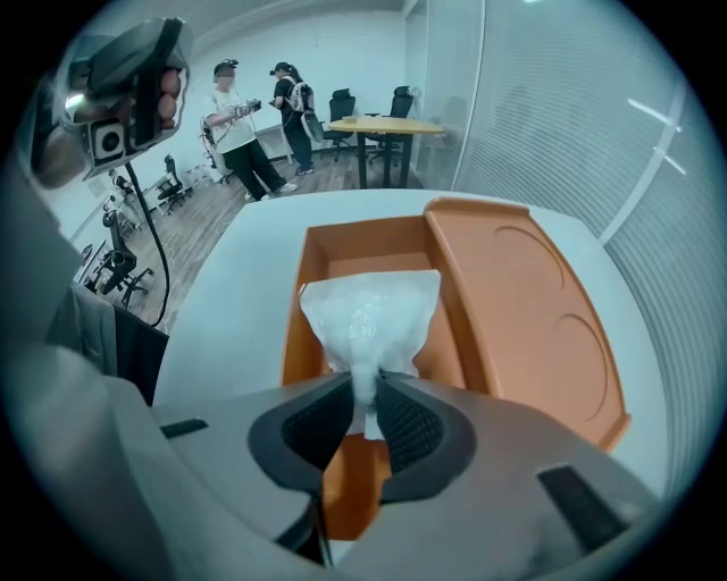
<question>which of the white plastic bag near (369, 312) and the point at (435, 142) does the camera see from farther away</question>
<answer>the point at (435, 142)</answer>
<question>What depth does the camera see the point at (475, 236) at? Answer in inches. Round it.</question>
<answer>6 inches</answer>
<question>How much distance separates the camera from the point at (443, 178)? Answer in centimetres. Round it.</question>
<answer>137 centimetres</answer>
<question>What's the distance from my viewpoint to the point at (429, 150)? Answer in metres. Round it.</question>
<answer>1.52 metres</answer>
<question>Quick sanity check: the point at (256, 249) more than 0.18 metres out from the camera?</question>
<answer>yes</answer>
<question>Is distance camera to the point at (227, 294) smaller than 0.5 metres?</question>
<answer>yes</answer>
